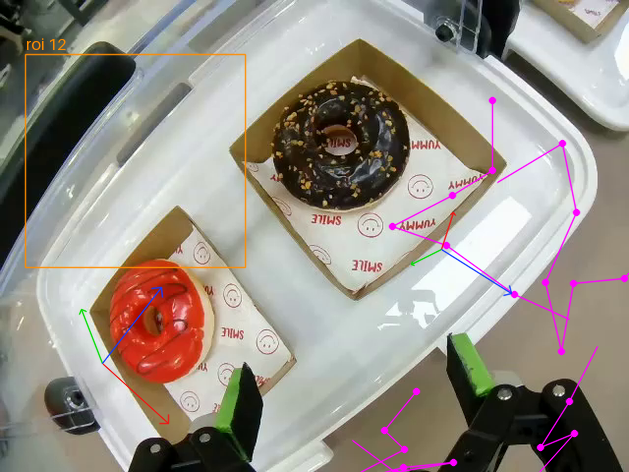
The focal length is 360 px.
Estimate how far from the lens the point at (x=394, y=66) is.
Roughly 8.9 in.
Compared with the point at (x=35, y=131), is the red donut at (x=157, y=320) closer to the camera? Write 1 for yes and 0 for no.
0
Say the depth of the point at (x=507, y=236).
Roughly 8.5 in.
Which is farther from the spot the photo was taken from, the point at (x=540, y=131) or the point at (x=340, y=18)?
The point at (x=340, y=18).
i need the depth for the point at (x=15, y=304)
Roughly 13.0 in.
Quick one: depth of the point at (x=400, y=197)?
Roughly 9.1 in.
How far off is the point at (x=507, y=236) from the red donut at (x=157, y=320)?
Roughly 10.3 in.
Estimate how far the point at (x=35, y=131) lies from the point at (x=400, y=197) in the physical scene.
Roughly 8.2 in.
